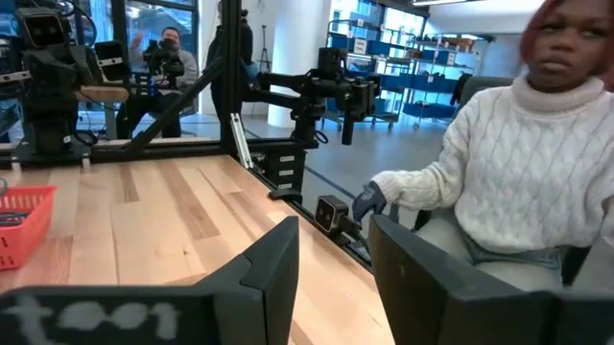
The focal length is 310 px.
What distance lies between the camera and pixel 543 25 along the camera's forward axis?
60.7 centimetres

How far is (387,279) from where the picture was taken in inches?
3.49

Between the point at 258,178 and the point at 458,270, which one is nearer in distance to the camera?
the point at 458,270

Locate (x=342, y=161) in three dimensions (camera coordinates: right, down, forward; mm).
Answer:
(344, -148, 3257)

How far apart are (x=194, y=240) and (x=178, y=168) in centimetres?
29.8

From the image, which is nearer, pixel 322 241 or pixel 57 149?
pixel 322 241

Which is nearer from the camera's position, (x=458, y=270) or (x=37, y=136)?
(x=458, y=270)

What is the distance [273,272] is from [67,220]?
0.505 m

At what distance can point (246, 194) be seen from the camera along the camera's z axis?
591mm

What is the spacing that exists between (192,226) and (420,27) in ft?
15.449

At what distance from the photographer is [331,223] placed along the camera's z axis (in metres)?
0.460

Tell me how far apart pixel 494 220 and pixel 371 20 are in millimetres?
4147

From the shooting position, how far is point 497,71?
13.724 feet

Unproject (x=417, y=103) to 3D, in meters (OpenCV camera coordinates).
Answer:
(1.562, -1.044, 4.452)

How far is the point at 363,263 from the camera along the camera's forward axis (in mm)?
422

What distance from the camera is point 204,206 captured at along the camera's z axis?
527mm

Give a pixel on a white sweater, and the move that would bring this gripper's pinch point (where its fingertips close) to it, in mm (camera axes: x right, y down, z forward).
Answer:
(523, 164), offset (443, -43, 541)

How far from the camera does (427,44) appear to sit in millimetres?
4267
